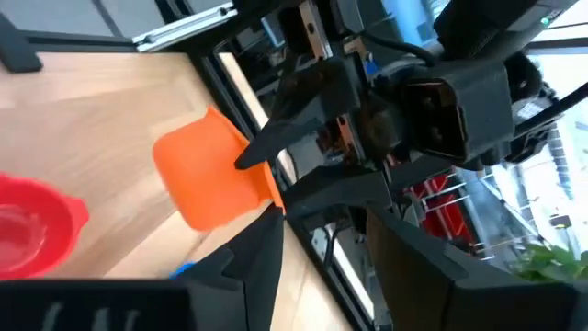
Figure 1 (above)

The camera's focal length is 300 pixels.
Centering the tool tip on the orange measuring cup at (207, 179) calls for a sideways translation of 2.2 inches to the left.
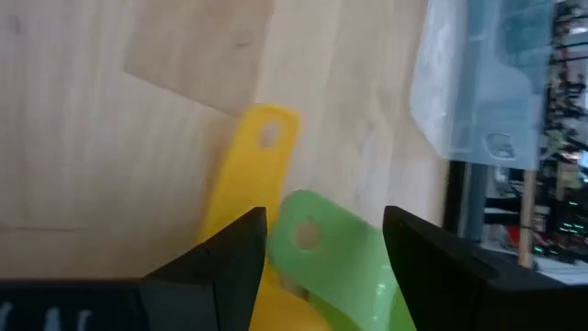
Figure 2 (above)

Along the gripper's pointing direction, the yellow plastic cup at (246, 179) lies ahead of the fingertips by 0.5 inches.
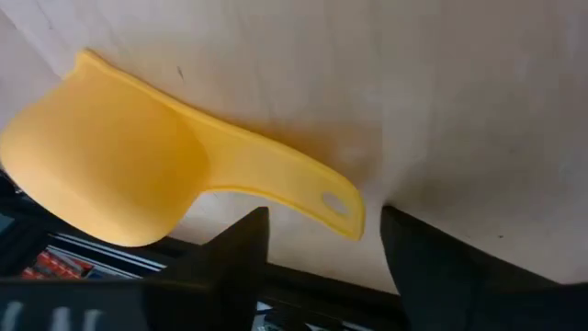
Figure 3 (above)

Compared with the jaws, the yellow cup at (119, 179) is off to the left.
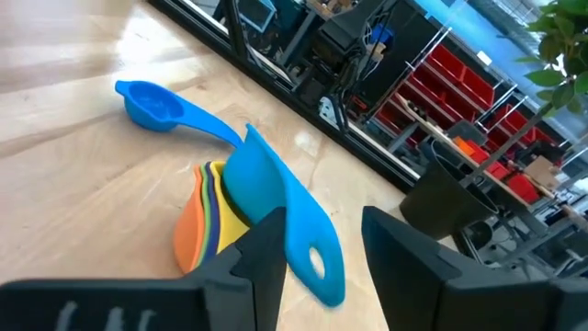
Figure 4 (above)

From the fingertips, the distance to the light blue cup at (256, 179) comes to 1.8 inches.
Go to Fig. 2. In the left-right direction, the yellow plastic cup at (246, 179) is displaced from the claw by 1.2 inches to the left.
